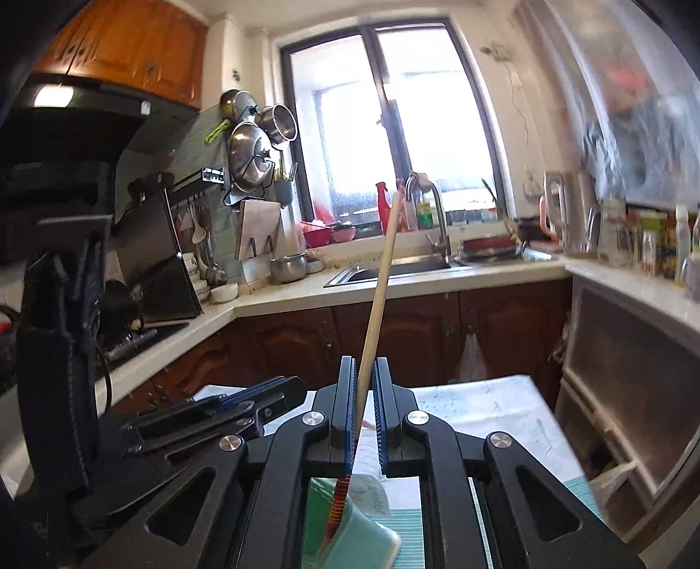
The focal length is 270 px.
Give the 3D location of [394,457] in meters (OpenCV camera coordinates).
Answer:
(0.009, 0.044, 0.066)

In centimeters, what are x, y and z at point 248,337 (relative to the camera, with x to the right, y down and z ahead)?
(-36.2, 11.7, 81.2)

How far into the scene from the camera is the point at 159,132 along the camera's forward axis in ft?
2.89

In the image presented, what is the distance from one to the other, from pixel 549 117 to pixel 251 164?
137.7 cm

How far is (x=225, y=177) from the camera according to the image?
0.97 m

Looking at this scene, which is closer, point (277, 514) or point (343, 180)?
point (277, 514)

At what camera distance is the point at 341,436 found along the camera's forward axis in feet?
0.24

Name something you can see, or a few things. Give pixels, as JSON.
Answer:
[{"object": "green basket", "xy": [363, 534]}]

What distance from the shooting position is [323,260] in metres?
1.26

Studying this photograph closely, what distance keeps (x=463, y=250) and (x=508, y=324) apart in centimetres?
31.5

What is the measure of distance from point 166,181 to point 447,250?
1389mm

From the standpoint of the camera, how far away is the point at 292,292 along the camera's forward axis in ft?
2.74

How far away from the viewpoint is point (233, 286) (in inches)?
36.63

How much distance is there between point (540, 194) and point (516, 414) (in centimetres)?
114.0

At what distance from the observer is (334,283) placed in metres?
0.85

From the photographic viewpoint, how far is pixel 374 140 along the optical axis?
4.196 feet

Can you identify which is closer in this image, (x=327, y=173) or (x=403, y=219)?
(x=403, y=219)

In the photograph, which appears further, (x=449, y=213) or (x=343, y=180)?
(x=343, y=180)
